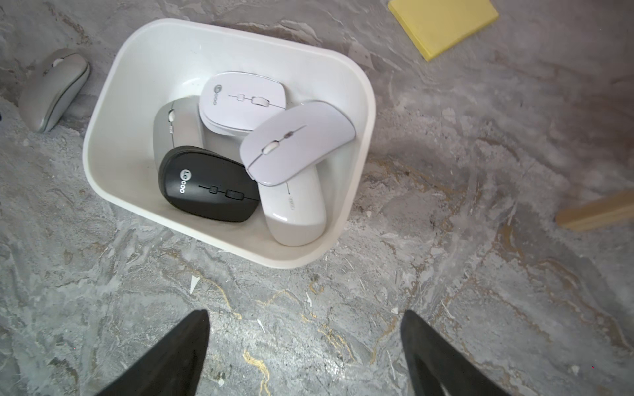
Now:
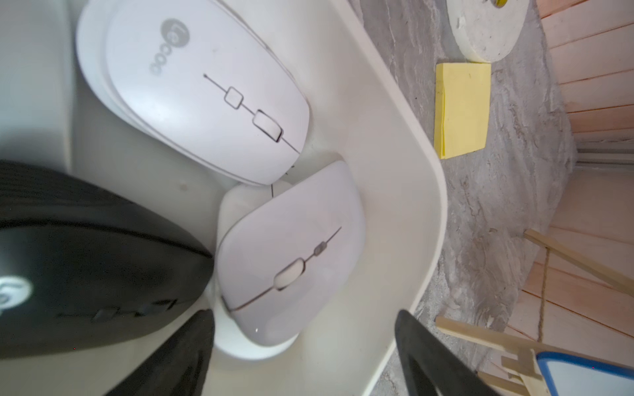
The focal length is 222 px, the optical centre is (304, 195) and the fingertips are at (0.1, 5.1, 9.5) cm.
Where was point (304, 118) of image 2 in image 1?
[281, 91]
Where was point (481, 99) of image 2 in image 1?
out of view
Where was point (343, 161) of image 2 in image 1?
[318, 101]
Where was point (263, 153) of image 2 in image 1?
[262, 114]
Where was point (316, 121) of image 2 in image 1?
[292, 89]
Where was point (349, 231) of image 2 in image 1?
[317, 126]
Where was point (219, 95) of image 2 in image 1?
[235, 99]
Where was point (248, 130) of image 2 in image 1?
[251, 107]
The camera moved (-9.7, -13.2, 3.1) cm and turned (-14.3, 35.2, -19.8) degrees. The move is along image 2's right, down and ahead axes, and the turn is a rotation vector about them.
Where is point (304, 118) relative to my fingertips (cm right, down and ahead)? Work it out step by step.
In image 1: (281, 91)
Lens distortion: small
With the camera's turn undone = (281, 91) rotated by (14.3, -35.2, 19.8) degrees = (166, -64)
Disparity in y = -64 - 118 = -182 px
Pixels from centre = -64 - 195 = -259 px
Depth = (focal length * move down - pixels from centre * move ahead) / disparity = (222 * (-13.2) - (-259) * 3.1) / (-182) = (-2930.4 - (-802.9)) / (-182) = -2127.5 / (-182) = 11.7 cm
Right of the camera: about 0.0 cm
Down from the camera: about -3.8 cm
Offset = (right, down, depth) - fingertips = (0.0, -3.8, 11.7) - (0.1, 5.1, 9.5) = (-0.1, -8.9, 2.2) cm
Between the fingers? no
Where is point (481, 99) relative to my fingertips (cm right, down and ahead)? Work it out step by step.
In image 1: out of view, so can't triangulate
Depth: about 22.4 cm
Right of the camera: about 18.0 cm
Down from the camera: about -9.0 cm
Offset = (right, down, depth) - fingertips = (18.0, -9.0, 22.4) - (0.1, 5.1, 9.5) = (17.9, -14.1, 12.9) cm
Between the fingers? no
